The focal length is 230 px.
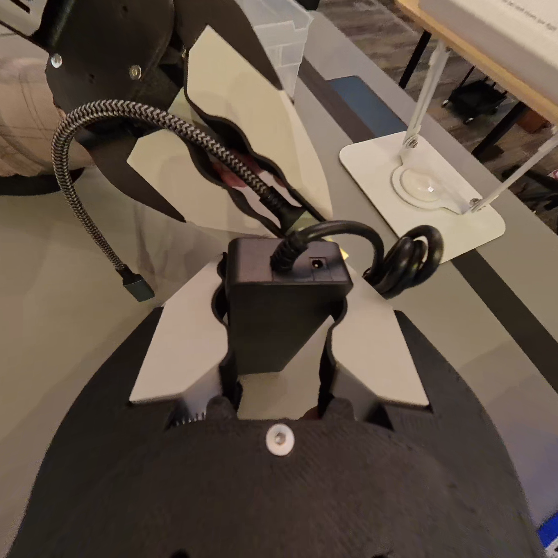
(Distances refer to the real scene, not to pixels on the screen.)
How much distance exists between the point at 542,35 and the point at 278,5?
1.205 ft

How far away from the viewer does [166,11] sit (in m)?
0.095

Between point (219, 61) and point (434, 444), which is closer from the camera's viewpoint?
point (434, 444)

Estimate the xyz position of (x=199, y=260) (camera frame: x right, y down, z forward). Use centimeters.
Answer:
(-9.2, -2.1, 27.0)

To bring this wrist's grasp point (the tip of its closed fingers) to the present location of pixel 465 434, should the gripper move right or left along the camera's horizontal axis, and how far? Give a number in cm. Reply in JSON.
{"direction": "right", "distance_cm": 4.3}

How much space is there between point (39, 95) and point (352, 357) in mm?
293

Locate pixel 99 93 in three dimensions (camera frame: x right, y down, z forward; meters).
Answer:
(-0.081, -0.084, 0.106)

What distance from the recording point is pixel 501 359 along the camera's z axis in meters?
0.255

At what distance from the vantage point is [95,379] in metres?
0.065

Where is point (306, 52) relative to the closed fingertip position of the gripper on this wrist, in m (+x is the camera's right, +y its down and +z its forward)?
(0.056, -0.447, 0.324)

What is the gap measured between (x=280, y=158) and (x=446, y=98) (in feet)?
8.828

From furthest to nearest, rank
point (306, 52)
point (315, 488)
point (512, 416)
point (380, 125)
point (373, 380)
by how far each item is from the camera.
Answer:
point (306, 52), point (380, 125), point (512, 416), point (373, 380), point (315, 488)

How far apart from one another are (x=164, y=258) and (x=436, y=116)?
2.374 metres

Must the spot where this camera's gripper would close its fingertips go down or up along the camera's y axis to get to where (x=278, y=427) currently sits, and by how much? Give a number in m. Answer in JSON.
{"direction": "down", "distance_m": 0.048}

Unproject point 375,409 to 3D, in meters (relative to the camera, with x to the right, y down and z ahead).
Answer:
(0.026, 0.035, 0.062)

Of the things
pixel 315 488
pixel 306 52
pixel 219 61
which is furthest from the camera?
pixel 306 52

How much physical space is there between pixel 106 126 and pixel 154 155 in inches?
1.09

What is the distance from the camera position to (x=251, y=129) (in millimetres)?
98

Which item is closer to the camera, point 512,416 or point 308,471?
point 308,471

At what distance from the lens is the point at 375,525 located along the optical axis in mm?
39

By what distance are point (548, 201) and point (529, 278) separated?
1.919 m

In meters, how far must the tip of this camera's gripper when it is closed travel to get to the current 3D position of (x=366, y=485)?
0.122

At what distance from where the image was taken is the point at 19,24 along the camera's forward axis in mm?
98

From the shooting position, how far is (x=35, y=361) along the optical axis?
21.3cm

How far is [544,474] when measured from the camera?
0.215 meters

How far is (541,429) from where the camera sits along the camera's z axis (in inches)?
9.06
